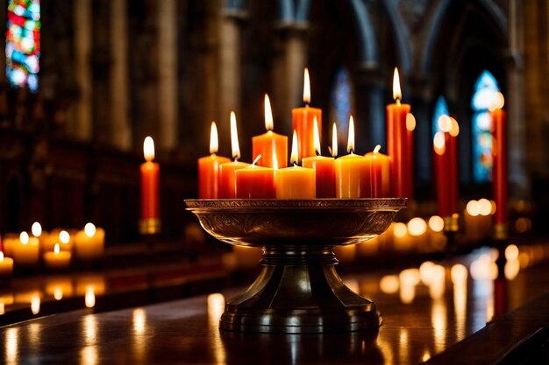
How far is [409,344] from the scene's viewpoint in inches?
79.5

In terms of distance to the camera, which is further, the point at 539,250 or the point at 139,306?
the point at 539,250

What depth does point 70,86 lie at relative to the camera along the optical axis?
15.3 m

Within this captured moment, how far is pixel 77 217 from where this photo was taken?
11.0 m

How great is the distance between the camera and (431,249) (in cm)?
720

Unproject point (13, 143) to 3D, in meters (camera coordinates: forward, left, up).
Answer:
(8.05, 2.26, 0.33)

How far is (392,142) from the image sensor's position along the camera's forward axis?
2.84 meters

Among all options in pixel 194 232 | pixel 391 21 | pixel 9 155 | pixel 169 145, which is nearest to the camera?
pixel 194 232

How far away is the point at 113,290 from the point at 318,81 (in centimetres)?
2633

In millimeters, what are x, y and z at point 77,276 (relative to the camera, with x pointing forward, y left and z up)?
(4418, 936, -446)

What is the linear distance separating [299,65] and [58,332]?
66.8 feet

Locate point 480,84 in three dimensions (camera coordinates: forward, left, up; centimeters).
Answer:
(3350, -741, 354)

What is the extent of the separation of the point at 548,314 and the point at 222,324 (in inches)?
36.3

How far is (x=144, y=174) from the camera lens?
429 cm

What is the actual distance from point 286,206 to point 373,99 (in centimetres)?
2449

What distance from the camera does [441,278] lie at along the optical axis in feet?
14.2

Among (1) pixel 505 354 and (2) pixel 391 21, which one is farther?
(2) pixel 391 21

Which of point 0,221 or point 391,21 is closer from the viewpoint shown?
point 0,221

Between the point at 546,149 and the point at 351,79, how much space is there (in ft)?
24.4

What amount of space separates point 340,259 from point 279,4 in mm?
17437

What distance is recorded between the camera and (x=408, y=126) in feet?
10.1

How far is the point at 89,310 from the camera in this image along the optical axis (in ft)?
9.73

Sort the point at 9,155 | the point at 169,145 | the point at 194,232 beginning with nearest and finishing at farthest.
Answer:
1. the point at 194,232
2. the point at 9,155
3. the point at 169,145
